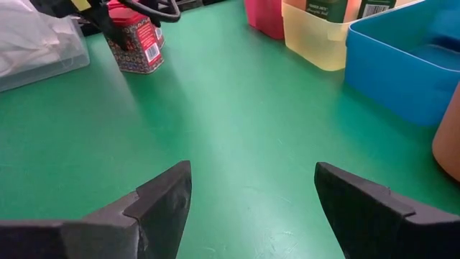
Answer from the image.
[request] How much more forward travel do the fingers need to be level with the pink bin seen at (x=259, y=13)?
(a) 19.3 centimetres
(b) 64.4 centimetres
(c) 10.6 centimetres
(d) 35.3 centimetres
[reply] (d)
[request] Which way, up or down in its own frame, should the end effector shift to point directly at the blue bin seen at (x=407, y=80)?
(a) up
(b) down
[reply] (a)
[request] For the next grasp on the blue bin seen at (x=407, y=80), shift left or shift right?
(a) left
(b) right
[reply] (b)
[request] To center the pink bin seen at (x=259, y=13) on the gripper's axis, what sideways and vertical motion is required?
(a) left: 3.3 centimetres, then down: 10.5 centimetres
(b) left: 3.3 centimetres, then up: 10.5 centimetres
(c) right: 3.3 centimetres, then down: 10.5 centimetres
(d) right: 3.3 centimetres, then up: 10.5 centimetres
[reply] (d)
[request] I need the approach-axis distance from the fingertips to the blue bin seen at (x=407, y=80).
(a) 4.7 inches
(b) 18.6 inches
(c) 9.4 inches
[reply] (a)
